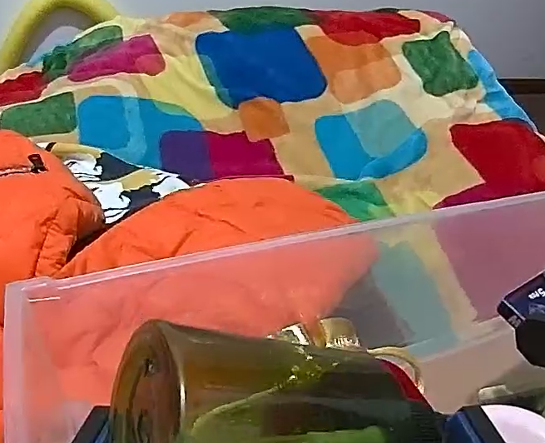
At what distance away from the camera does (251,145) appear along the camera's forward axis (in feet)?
2.110

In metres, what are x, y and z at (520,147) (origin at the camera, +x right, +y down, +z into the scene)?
(0.315, -0.101, 0.597)

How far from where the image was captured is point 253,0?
60.87 inches

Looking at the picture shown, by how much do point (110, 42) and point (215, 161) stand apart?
32.4cm

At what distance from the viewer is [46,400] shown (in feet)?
0.436

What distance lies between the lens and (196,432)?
0.076 metres

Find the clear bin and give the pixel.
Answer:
(205, 276)

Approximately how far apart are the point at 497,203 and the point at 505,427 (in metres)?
0.105

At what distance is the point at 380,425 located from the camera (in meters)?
0.095

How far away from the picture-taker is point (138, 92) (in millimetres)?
641

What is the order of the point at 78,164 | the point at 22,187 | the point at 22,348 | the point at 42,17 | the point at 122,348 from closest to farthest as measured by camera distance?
1. the point at 22,348
2. the point at 122,348
3. the point at 22,187
4. the point at 78,164
5. the point at 42,17

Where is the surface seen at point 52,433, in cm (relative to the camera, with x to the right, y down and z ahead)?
(-6.4, 5.9, 12.7)

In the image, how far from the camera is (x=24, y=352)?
0.413 ft

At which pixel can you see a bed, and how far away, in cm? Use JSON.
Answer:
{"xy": [289, 93], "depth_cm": 67.4}

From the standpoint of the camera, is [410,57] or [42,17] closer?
[410,57]

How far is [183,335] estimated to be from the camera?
0.293 feet

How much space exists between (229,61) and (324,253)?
574 millimetres

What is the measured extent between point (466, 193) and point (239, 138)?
288 millimetres

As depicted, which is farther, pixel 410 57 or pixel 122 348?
pixel 410 57

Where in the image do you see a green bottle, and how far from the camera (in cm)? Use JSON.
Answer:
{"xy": [264, 425], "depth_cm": 8.3}
